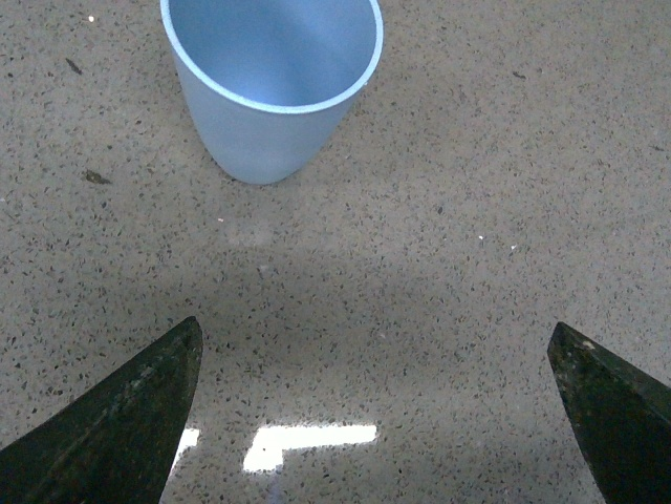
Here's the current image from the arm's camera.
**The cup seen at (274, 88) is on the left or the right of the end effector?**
left

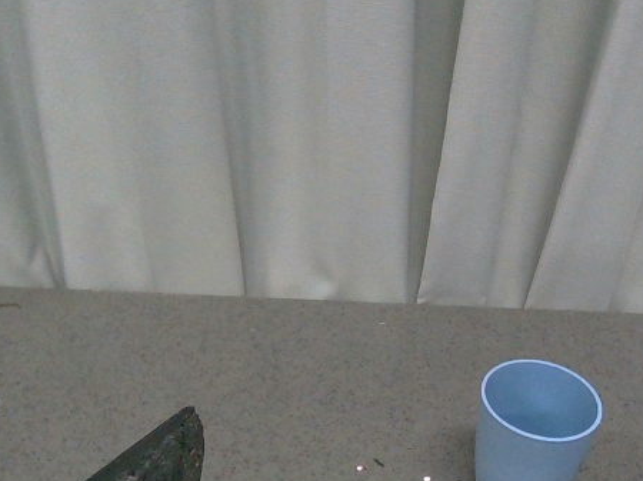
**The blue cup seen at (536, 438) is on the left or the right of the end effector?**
right

